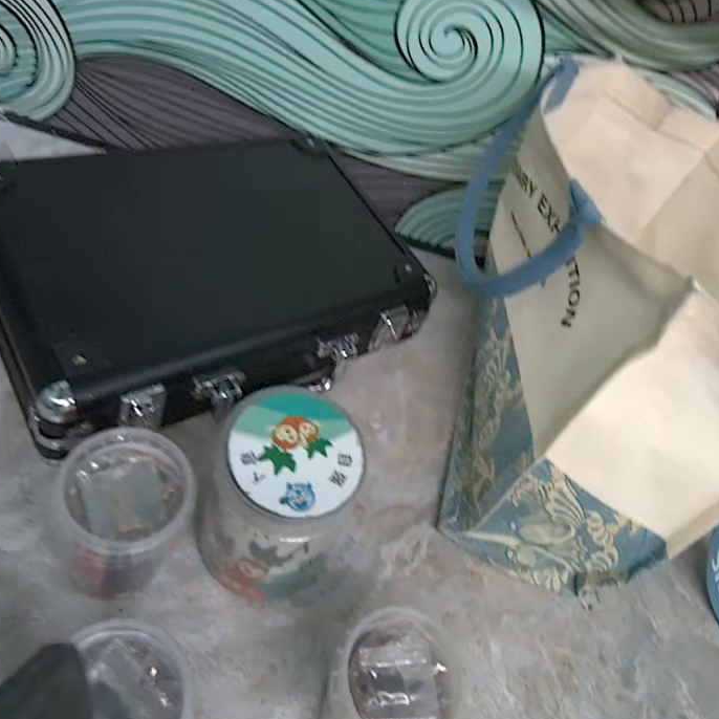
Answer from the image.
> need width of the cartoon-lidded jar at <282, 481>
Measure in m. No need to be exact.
Approximately 0.08 m
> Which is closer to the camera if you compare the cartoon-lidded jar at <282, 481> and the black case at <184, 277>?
The cartoon-lidded jar
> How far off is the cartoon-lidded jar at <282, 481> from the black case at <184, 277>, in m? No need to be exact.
Approximately 0.16 m
